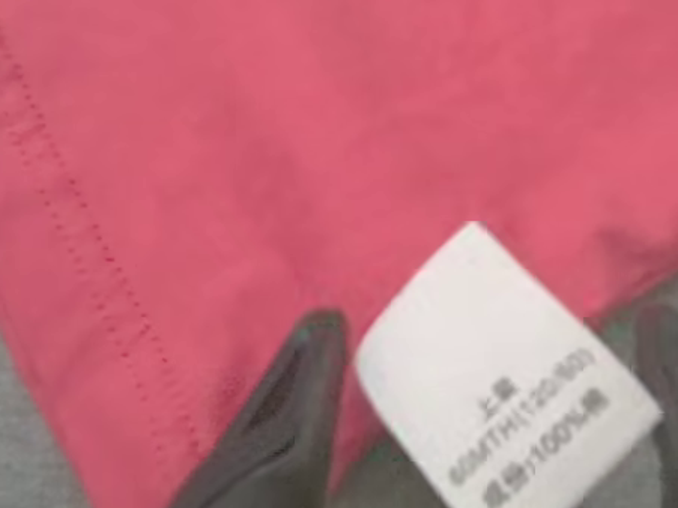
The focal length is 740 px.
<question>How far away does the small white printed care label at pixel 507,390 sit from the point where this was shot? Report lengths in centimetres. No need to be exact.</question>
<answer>roughly 8cm</answer>
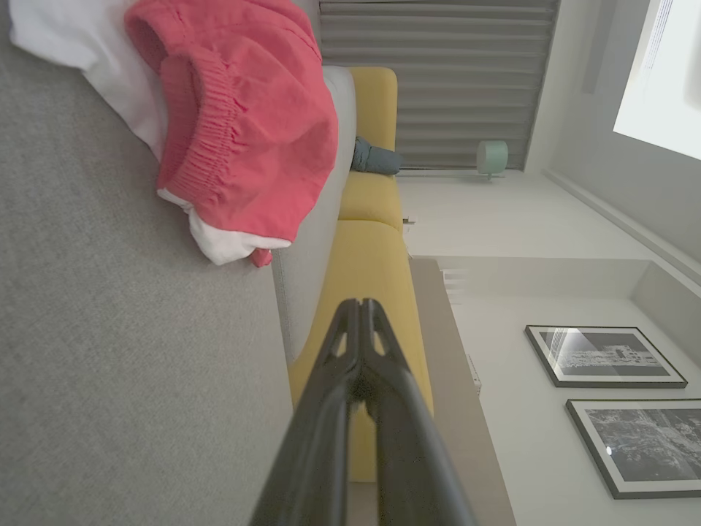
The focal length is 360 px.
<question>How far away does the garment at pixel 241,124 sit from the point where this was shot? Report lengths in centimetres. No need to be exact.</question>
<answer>roughly 19cm</answer>
